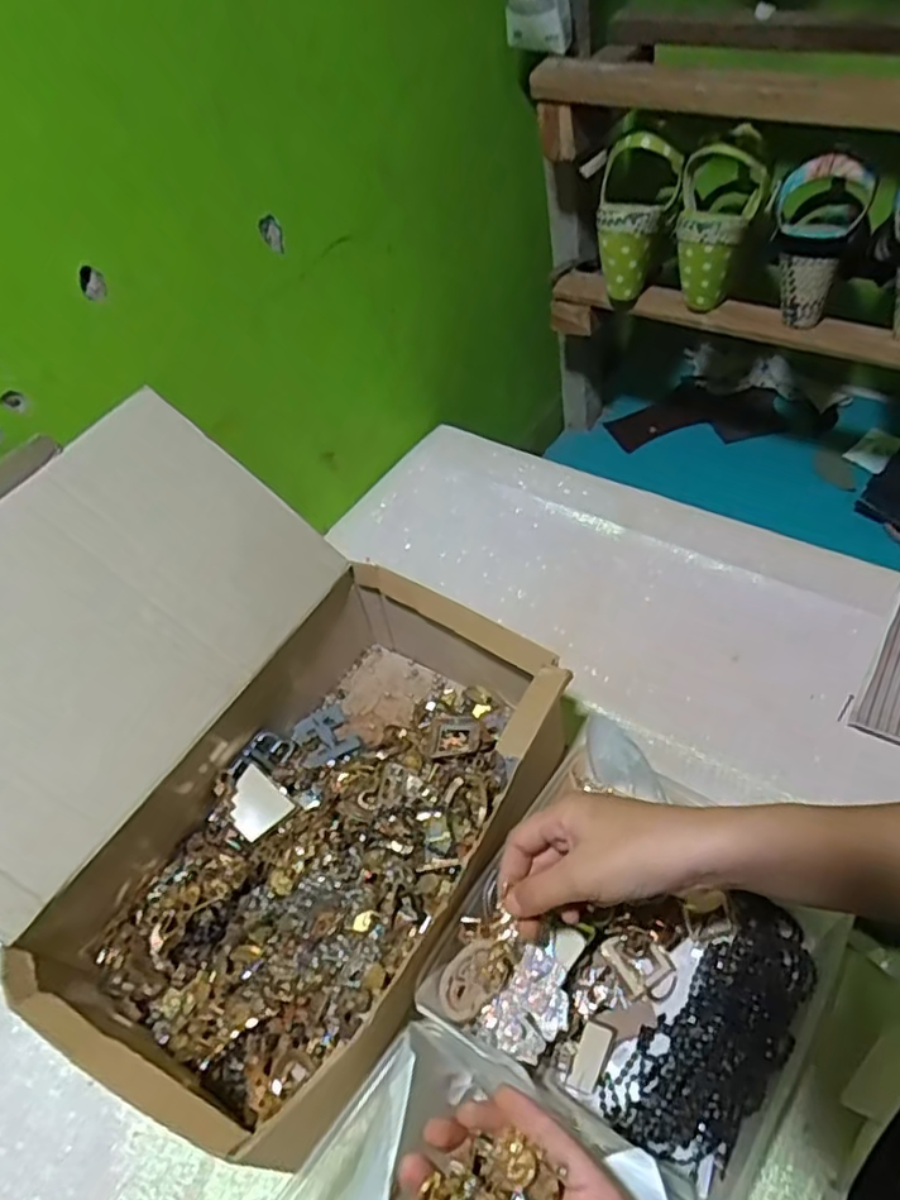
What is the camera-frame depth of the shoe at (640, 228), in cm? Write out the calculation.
Edge pixels: (652, 131), (616, 306)
Actual span across the line of sight ≈ 17.8 cm
Apparent span = sqrt((652 - 616)^2 + (306 - 131)^2) = 179 px
Focal length ≈ 730 px
Distance from the camera = focal length * actual span / apparent span = 730 * 17.8 / 179 = 72.6 cm
